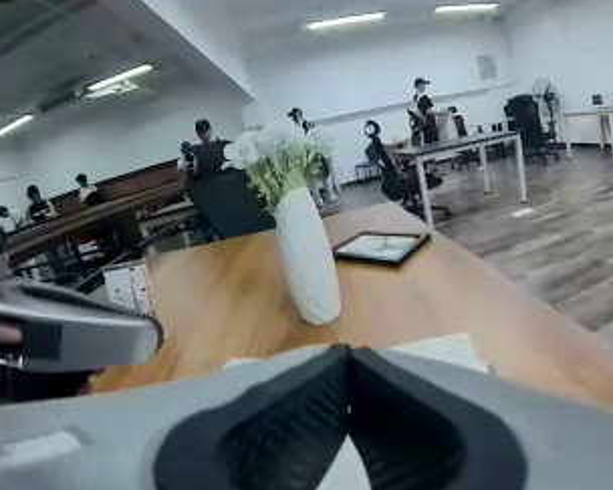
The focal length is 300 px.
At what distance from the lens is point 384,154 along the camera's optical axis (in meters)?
2.835

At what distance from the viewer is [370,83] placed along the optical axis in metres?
5.043

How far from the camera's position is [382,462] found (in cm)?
9.0

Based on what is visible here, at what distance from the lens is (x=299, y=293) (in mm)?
445

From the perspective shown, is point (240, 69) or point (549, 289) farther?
point (240, 69)

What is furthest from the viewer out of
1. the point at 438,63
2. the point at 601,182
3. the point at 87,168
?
the point at 87,168

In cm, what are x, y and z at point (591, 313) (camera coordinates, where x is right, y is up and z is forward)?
(136.5, -39.5, 112.4)

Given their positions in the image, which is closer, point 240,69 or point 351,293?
point 351,293

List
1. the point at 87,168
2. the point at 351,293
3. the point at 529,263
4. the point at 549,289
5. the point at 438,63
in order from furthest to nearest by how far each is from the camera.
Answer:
1. the point at 87,168
2. the point at 438,63
3. the point at 529,263
4. the point at 549,289
5. the point at 351,293

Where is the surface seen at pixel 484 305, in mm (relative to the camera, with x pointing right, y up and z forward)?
(243, -91, 381)

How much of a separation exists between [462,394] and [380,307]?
0.408 metres

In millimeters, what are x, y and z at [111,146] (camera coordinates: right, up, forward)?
(-3802, 1770, 5267)

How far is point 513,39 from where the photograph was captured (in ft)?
14.385

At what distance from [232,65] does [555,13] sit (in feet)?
18.199

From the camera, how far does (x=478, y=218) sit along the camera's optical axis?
2.688 metres

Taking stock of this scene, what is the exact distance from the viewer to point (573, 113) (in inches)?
133.98

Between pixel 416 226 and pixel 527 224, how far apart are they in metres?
2.177

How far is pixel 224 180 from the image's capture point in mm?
1487

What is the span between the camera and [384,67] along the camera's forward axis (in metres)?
4.940

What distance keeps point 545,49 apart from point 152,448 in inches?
261.77

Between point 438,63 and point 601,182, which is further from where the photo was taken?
point 438,63

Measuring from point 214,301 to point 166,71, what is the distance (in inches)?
230.96

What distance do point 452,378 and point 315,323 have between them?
0.390 metres
